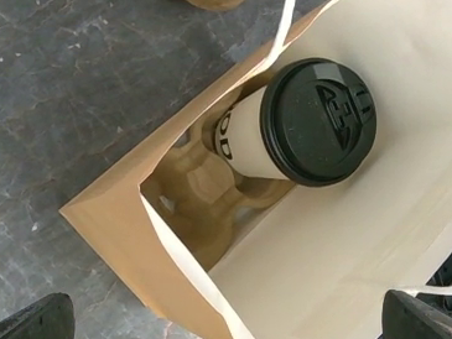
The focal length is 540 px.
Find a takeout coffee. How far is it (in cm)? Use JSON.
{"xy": [295, 133], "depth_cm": 36.0}
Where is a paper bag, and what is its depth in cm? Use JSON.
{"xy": [434, 27], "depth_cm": 30.1}
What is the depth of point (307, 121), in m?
0.36
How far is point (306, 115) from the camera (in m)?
0.36
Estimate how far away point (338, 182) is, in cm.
38.4
